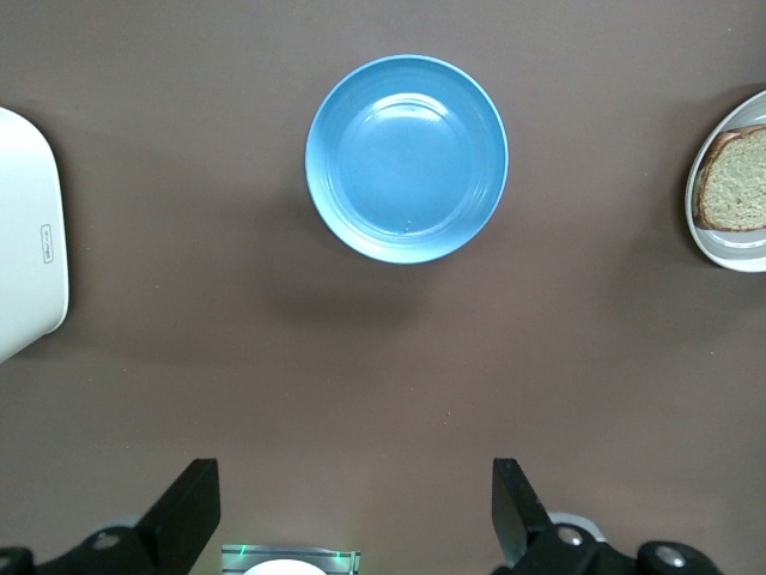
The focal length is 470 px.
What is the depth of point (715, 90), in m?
0.47
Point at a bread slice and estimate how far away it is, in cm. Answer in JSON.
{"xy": [730, 194], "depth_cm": 48.4}
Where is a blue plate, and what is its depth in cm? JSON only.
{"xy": [408, 144], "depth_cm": 46.6}
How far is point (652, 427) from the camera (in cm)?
62.1
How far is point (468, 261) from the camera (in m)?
0.52
